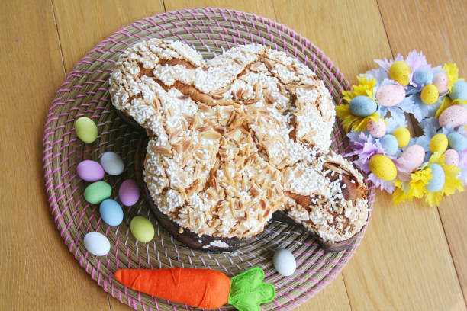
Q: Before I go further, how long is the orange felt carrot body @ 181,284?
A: around 11.5 cm
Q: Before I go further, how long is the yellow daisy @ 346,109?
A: around 6.6 cm
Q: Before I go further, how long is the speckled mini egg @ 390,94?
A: around 3.3 cm
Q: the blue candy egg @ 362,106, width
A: around 2.2 cm
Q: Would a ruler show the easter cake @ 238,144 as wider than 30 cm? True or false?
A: false
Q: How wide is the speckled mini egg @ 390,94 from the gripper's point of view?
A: around 2.4 cm
